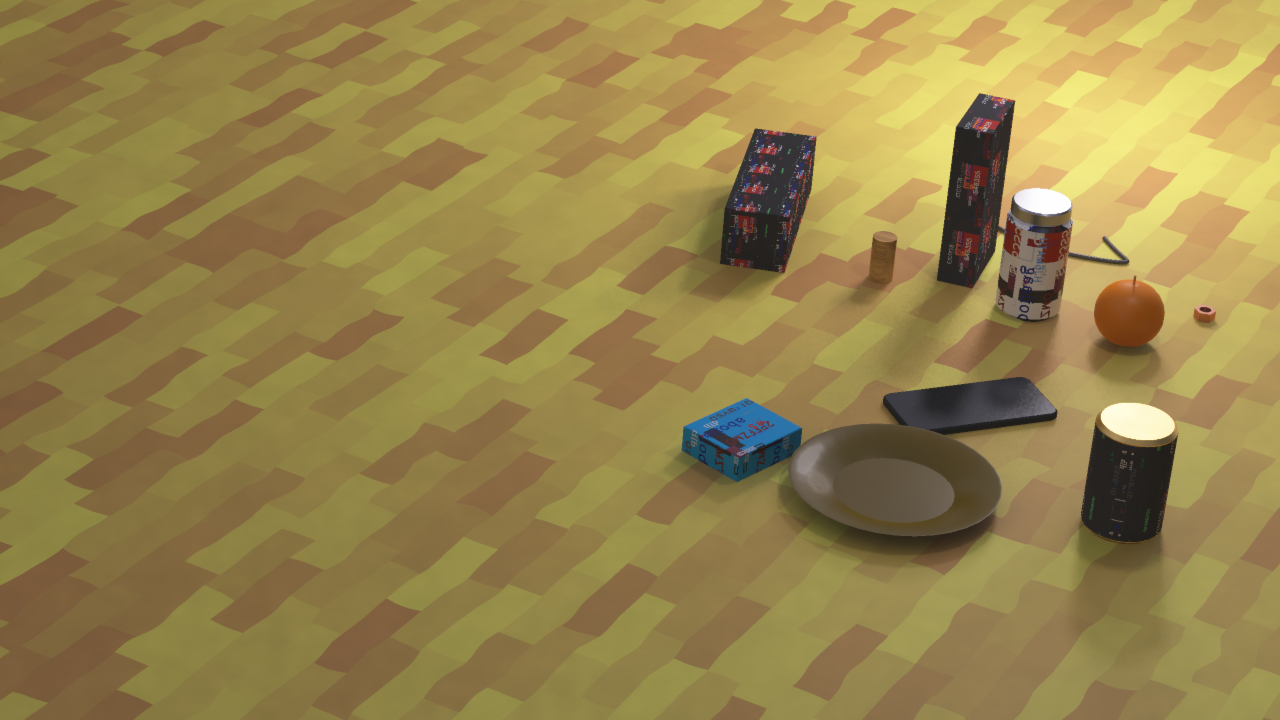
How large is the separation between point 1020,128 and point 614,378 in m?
0.801

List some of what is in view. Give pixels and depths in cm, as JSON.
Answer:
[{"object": "box", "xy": [768, 200], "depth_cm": 307.8}]

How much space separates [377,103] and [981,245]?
75.8 cm

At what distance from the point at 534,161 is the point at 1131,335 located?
0.724 m

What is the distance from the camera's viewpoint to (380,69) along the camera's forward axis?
347.6 cm

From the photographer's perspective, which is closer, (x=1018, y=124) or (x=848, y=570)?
(x=848, y=570)

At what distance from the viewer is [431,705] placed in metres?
2.374

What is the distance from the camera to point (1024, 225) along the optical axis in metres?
2.968

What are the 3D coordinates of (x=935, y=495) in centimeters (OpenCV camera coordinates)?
(27.2, 12.5, 269.9)

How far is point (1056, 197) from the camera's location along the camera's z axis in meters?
2.990

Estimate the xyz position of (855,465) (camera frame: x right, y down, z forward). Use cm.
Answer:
(20.1, 9.9, 273.7)

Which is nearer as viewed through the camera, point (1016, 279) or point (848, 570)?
point (848, 570)

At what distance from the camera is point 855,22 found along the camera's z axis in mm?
3693

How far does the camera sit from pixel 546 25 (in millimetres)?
3624

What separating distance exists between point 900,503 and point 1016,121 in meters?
0.901

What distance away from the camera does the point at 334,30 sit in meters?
3.570

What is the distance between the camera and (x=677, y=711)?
2.388 m

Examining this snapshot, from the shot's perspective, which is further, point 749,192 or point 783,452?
point 749,192
